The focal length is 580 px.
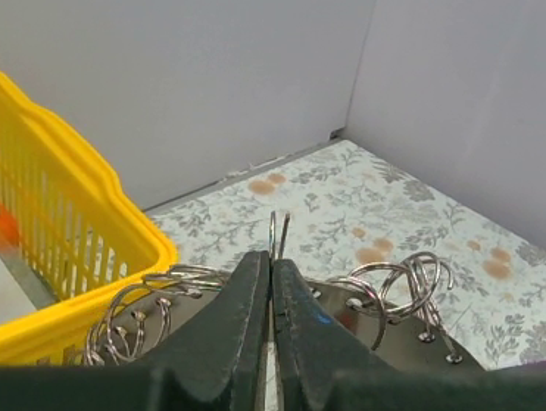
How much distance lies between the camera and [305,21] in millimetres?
859

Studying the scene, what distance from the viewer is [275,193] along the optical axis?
87.0cm

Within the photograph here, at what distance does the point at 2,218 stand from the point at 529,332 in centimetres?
60.0

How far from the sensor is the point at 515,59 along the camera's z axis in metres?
0.84

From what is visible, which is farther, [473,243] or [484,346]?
[473,243]

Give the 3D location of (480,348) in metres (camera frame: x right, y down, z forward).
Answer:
(0.240, 0.165, 0.666)

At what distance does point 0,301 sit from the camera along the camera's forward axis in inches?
14.76

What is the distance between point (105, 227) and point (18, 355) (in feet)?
0.39

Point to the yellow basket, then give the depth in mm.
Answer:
[37,158], 455 mm

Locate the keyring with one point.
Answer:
(383, 327)

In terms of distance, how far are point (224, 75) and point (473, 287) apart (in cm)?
43.7

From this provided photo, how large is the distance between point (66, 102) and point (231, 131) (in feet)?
0.93

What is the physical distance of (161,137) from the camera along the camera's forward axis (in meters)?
0.76

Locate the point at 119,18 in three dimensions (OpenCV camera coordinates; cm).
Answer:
(-16.6, -20.3, 62.4)

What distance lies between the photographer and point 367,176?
958 millimetres

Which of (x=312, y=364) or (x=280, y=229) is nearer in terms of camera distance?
(x=312, y=364)

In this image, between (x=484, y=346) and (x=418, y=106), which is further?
(x=418, y=106)

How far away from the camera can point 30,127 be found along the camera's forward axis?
45.7 cm

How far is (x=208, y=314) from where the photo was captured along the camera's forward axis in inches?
3.97
